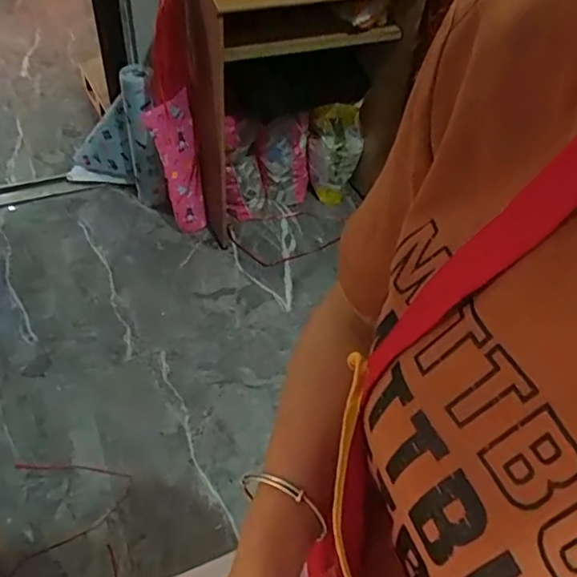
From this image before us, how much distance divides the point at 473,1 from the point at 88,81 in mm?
2651

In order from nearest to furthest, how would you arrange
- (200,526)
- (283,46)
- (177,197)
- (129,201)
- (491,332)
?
(491,332) < (200,526) < (283,46) < (177,197) < (129,201)

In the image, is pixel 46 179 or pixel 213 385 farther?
pixel 46 179

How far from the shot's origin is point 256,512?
32.1cm

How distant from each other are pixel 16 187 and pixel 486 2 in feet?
7.262

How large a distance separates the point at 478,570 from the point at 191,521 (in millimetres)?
1248

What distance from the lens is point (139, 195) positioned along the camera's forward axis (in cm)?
209.3

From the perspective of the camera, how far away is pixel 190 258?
6.376ft

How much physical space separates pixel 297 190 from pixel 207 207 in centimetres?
36.5

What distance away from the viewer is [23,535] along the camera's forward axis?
4.091ft

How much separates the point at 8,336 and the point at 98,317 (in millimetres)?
256

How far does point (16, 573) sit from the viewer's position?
120.0 centimetres

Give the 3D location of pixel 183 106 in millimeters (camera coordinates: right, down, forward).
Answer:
(-322, -554, 1706)

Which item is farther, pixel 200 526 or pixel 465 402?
pixel 200 526

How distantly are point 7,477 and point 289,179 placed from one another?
1.321 meters

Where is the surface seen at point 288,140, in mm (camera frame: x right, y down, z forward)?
(-1, -520, 1967)

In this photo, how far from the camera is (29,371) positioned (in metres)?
1.575

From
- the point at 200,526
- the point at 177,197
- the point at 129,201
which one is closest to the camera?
the point at 200,526

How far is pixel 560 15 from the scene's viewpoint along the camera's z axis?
192 millimetres

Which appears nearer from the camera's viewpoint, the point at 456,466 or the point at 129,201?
the point at 456,466

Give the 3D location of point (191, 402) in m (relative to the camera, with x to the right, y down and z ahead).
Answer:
(-0.269, 0.316, 1.545)

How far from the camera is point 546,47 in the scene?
19.4 centimetres

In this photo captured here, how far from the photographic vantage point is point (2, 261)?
1.831 metres
